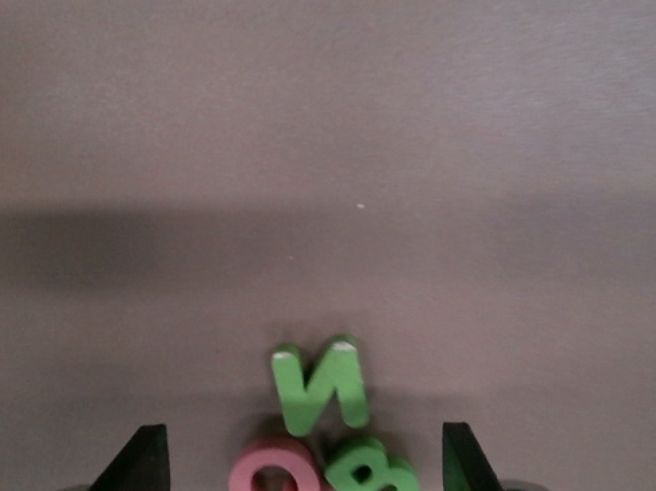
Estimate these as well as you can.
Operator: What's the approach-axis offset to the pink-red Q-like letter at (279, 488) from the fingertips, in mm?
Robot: Around 28 mm forward.
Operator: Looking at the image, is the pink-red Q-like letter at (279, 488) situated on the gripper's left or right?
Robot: From what I can see, left.
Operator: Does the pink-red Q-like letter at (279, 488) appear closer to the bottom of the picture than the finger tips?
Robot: Yes.
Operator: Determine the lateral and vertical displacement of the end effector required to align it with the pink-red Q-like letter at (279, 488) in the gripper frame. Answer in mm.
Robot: Go 12 mm left and 35 mm down.
